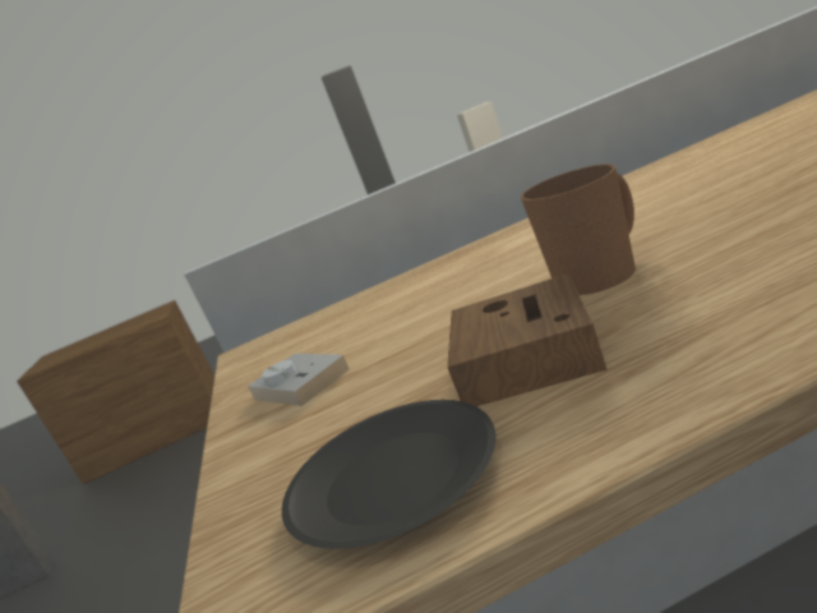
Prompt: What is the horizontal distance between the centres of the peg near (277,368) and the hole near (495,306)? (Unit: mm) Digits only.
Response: 230

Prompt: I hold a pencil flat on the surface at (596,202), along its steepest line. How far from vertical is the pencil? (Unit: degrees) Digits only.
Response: 3

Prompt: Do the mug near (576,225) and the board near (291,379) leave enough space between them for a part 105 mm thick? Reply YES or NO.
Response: YES

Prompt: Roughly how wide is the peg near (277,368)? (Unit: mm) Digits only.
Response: 32

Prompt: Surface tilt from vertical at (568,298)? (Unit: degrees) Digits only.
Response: 90

